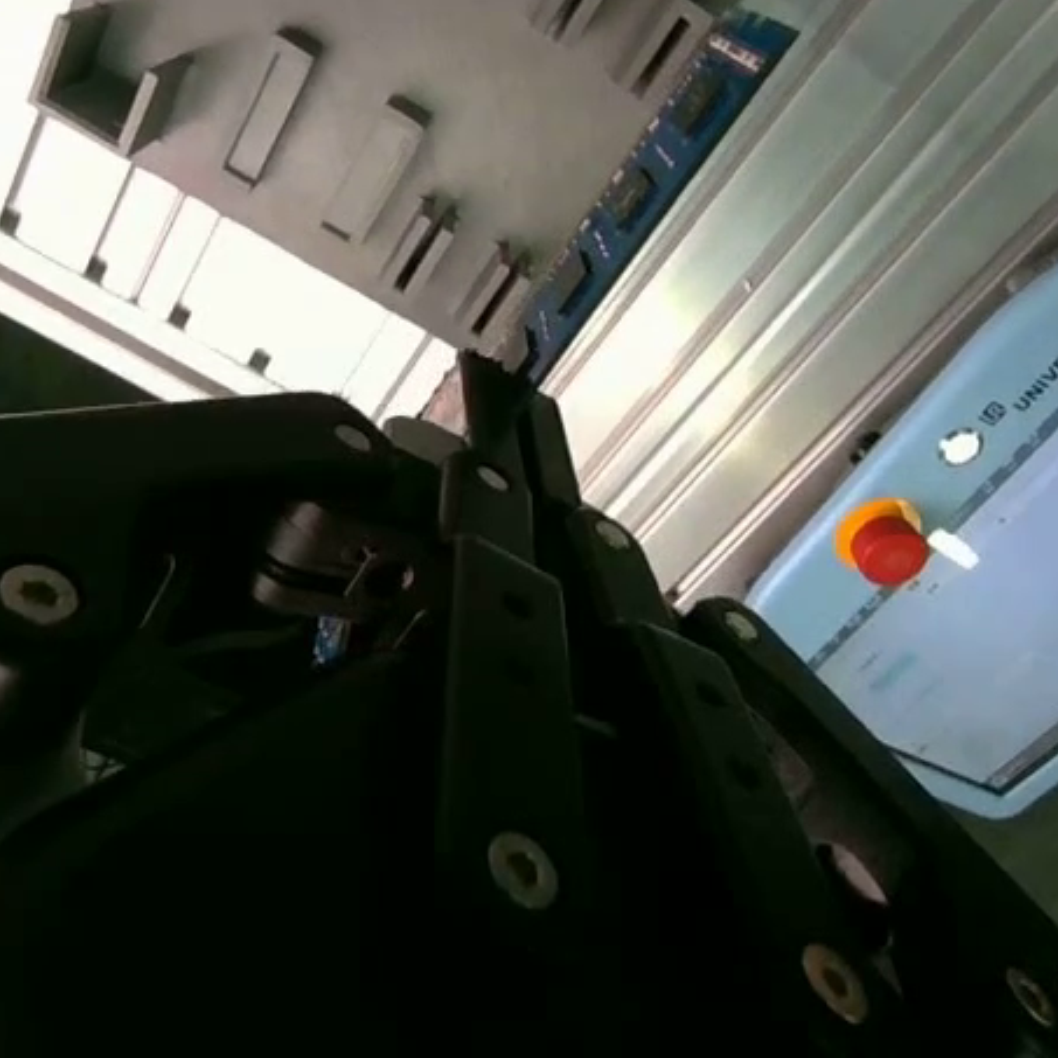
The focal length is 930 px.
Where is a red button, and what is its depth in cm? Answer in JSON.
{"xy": [888, 550], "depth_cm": 38.0}
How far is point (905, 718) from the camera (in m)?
0.466
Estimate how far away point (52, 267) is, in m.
0.400
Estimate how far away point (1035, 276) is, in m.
0.349
